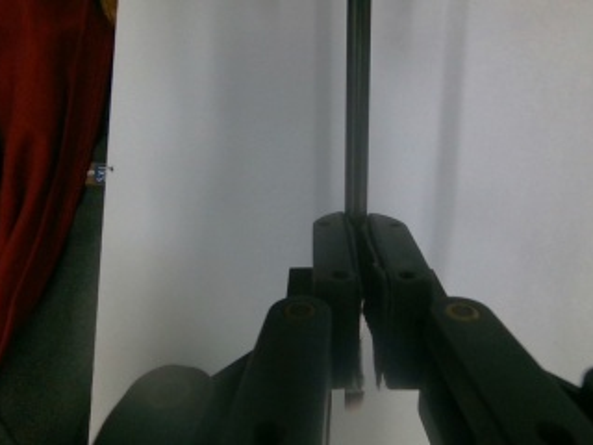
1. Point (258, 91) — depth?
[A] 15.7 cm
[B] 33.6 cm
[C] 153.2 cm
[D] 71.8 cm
A
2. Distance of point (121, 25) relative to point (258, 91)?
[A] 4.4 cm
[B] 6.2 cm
B
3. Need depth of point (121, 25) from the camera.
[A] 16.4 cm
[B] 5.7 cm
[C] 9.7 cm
A
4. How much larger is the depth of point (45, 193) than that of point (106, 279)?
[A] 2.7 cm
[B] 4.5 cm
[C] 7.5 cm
B
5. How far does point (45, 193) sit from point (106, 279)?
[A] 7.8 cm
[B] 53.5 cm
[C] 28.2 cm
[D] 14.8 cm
A
